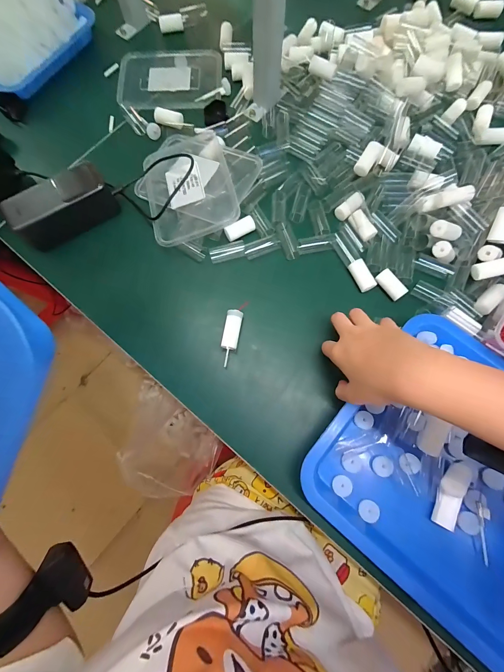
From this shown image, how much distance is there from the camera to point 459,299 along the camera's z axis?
34.3 centimetres

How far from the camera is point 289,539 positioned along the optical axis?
0.415 meters

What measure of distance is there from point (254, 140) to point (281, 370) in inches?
14.16

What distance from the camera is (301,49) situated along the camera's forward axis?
0.455 metres

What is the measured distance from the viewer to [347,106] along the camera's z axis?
0.426 meters

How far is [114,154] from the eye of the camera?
44.2cm

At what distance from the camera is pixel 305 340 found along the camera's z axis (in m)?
0.348

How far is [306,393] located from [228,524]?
0.884 feet

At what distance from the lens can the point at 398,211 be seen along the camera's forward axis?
0.371 metres

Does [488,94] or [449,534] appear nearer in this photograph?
[449,534]

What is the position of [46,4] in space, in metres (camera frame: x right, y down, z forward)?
(-0.350, -0.564, 0.456)

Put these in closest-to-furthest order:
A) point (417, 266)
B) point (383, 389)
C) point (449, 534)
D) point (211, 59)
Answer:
point (383, 389)
point (449, 534)
point (417, 266)
point (211, 59)

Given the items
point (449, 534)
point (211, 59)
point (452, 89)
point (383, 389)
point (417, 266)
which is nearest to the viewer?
point (383, 389)

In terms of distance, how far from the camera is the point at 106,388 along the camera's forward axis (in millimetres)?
1097

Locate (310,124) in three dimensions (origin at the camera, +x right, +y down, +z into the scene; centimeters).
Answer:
(9.2, -33.2, 42.2)

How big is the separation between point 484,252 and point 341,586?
50.8 cm

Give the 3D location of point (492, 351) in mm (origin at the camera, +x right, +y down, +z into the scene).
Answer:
(280, 18, 313)

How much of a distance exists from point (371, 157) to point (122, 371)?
42.93 inches

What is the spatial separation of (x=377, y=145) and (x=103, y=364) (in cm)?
111.2

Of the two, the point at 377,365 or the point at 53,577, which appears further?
the point at 53,577

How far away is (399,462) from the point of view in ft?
0.998

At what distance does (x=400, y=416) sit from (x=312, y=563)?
0.266 meters

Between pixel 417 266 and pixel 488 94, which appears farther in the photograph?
pixel 488 94
